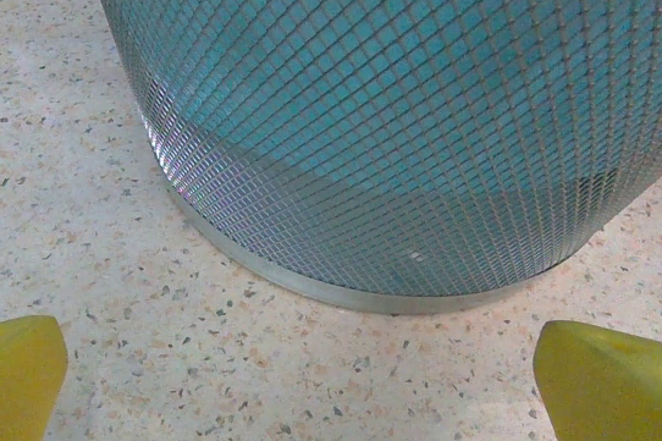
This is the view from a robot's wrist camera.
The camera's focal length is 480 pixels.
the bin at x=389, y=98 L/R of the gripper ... right
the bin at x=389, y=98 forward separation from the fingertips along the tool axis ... 0.022 m
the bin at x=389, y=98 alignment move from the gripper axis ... 0.018 m right, 0.043 m up
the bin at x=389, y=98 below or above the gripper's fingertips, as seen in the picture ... above
